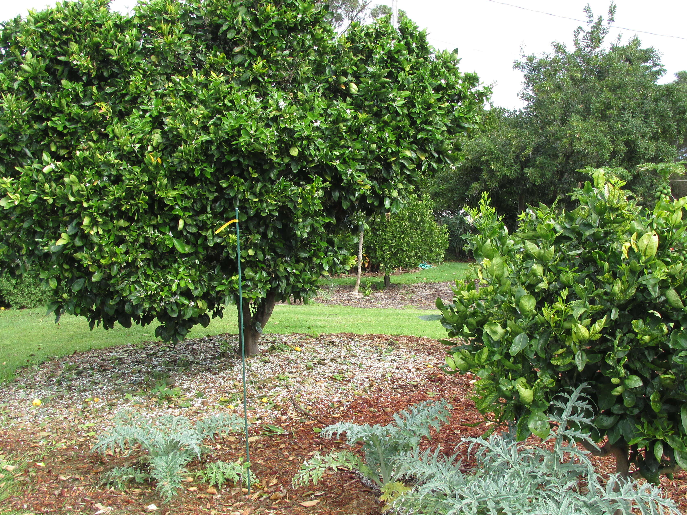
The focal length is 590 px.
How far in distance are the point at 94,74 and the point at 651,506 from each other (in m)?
4.83

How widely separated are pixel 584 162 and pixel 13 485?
1780 centimetres

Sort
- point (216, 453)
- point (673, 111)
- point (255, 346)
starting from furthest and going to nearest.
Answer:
point (673, 111), point (255, 346), point (216, 453)

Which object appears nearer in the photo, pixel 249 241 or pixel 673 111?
pixel 249 241

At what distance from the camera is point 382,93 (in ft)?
16.5

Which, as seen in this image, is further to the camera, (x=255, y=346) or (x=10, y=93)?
(x=255, y=346)

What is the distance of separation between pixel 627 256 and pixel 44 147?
4488 mm

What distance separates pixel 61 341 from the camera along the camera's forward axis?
26.9 feet

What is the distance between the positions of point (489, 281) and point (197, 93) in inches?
115

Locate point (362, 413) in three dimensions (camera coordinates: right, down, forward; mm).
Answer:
(154, 1243, 4654)

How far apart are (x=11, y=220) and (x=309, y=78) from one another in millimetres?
2698

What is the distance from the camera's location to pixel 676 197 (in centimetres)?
2593

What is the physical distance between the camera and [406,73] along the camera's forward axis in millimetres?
5153

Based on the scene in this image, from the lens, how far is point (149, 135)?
4.62 metres

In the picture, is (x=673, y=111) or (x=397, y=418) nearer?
(x=397, y=418)

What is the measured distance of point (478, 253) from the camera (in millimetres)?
3048

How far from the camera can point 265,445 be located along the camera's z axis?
4.15m

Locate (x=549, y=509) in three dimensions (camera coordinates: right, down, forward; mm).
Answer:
(855, 1046, 2411)

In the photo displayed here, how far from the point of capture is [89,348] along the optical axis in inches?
292

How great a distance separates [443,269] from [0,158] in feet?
61.2

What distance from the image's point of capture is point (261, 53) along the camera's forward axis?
5.13 metres

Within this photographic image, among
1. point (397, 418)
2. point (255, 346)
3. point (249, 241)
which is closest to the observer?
point (397, 418)

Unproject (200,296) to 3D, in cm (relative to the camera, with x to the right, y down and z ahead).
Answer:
(-119, 33, 495)
